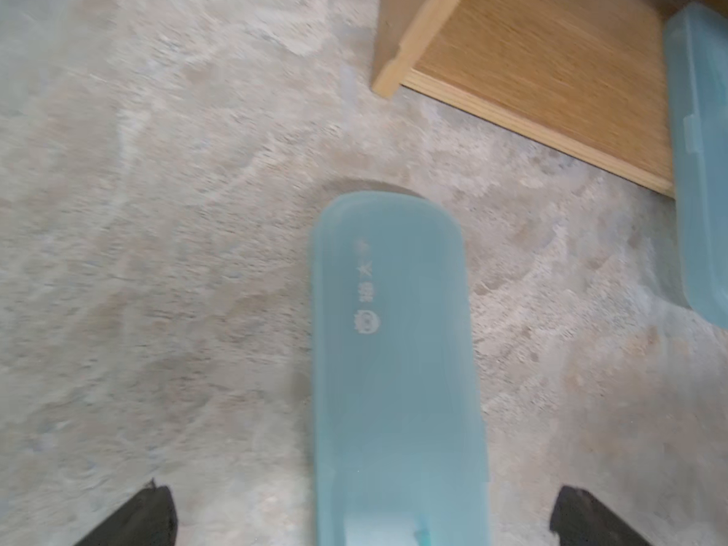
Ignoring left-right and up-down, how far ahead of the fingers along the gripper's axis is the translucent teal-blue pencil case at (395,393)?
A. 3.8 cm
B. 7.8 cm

B. 7.8 cm

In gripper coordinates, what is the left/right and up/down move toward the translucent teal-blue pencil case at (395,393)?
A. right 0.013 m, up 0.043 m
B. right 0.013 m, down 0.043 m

B. right 0.013 m, down 0.043 m

